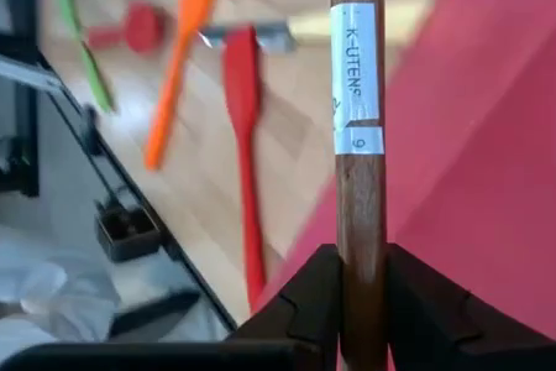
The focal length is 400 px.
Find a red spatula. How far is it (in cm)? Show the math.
Position in the image: (240, 55)
Opposite edges: (238, 30), (256, 302)
Apparent span = sqrt((256 - 238)^2 + (302 - 30)^2) = 273 px
Real span ≈ 19.4 cm
Depth = focal length * real span / apparent span = 400 * 19.4 / 273 = 28.4 cm
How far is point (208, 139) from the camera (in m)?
0.334
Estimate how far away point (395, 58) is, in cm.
19.0
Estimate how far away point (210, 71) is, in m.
0.316
